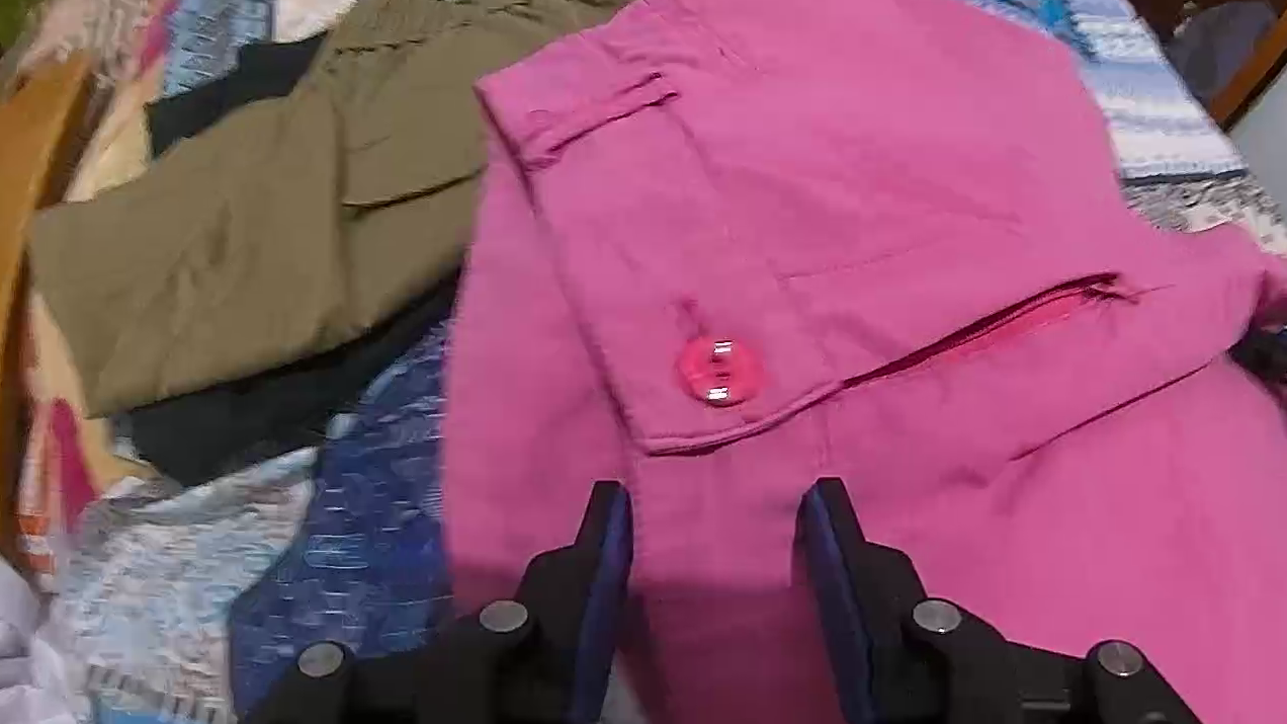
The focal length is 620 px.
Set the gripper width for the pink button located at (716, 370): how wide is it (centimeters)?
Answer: 1.6 cm
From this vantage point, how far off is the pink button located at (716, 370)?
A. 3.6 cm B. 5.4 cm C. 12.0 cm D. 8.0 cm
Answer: C.
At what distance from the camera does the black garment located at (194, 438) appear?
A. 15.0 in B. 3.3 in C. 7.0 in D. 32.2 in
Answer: C.
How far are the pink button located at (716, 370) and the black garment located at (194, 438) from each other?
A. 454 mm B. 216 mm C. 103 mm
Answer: B.
